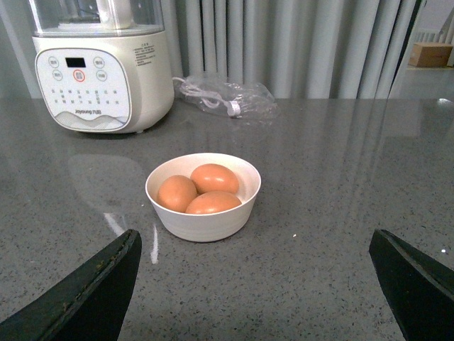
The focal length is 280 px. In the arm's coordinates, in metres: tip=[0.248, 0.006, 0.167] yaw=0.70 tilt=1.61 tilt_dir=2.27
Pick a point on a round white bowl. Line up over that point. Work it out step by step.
Round white bowl: pixel (203, 222)
Spot straight below the gripper: below the picture
Error right in the picture ~ -0.032 m
Error up in the picture ~ 0.124 m
Picture right, in the arm's axes = (cos(yaw), sin(yaw)) = (cos(0.70), sin(0.70)) = (0.765, 0.644)
Picture up, in the arm's axes = (-sin(yaw), cos(yaw)) = (-0.644, 0.765)
Move = error right * picture right + error up * picture up = -0.032 * (0.765, 0.644) + 0.124 * (-0.644, 0.765) = (-0.104, 0.074) m
New position = tip + move = (0.248, 0.006) + (-0.104, 0.074) = (0.144, 0.080) m
Length of the move = sqrt((-0.104)**2 + 0.074**2) = 0.128 m
Lined up already (within 0.02 m)? 0.128 >= 0.02, so no
